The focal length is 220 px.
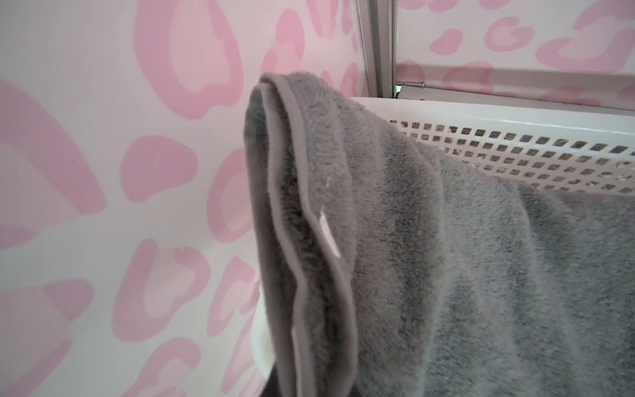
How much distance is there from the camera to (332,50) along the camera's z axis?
8.64 inches

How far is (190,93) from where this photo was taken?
0.12 metres

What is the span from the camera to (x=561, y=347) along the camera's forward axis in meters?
0.12

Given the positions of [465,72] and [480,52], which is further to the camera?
[465,72]

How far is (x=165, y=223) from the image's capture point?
12.8 cm

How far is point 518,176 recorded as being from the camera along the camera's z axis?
0.21 m

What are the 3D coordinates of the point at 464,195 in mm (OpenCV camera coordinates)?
(92, -1, 131)

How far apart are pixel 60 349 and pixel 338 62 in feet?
0.92

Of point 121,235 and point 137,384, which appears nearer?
point 121,235

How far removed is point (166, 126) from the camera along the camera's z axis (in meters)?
0.11

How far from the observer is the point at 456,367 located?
9.6 centimetres

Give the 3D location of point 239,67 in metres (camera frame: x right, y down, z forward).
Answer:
(-0.043, -0.076, 0.138)

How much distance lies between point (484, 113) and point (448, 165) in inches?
3.65

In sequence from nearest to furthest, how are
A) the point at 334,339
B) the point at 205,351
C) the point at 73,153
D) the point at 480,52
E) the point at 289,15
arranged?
1. the point at 334,339
2. the point at 73,153
3. the point at 289,15
4. the point at 205,351
5. the point at 480,52

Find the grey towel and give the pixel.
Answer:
(446,274)

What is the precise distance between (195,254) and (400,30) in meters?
0.31

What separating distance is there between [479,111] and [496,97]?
0.495 ft

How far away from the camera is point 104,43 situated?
3.29 inches
